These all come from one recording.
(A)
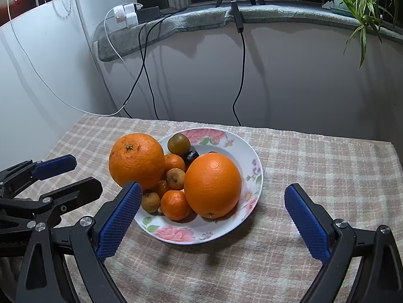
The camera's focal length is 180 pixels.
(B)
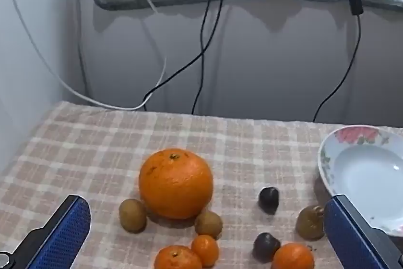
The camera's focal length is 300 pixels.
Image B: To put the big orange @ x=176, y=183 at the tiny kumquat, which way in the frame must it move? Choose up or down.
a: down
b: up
a
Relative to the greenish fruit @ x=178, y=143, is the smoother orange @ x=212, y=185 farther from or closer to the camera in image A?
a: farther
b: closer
b
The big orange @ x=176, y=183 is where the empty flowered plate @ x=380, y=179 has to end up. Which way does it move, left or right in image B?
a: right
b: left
b
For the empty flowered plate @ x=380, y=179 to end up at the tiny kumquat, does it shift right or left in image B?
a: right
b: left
b
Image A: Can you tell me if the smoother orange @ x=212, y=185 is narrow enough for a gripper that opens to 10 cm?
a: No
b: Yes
b
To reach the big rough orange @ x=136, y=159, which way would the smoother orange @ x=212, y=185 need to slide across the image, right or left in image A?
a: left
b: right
a
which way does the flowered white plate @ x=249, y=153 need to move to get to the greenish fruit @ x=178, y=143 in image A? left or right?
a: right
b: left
b
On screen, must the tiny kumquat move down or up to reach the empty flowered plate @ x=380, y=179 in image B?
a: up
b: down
a
